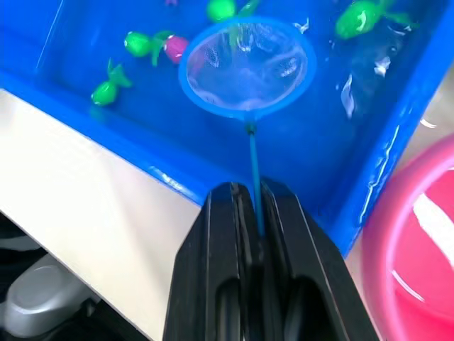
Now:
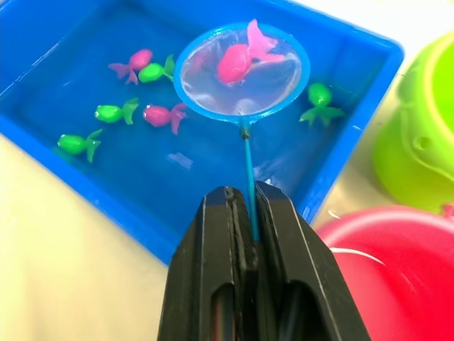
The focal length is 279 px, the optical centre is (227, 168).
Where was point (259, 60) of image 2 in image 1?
out of view
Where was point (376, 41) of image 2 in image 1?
out of view
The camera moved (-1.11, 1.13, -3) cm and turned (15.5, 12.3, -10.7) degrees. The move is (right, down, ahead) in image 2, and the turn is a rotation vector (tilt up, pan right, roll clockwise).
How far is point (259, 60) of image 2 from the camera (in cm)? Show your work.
In image 1: out of view, so can't triangulate
Estimated depth ≈ 16.8 cm
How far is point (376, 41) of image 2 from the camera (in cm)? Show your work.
In image 1: out of view, so can't triangulate
Estimated depth ≈ 17.9 cm
